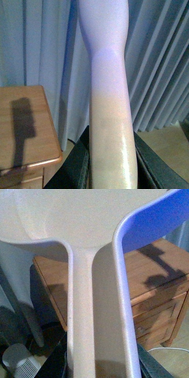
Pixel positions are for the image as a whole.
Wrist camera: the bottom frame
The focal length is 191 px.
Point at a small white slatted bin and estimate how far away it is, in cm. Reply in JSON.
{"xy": [21, 364], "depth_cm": 77.1}
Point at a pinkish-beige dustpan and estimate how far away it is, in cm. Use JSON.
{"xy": [71, 214], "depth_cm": 19.7}
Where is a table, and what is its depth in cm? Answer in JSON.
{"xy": [171, 274], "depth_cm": 56.1}
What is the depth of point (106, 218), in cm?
17.8
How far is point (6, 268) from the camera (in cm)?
67.0
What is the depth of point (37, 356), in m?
0.920
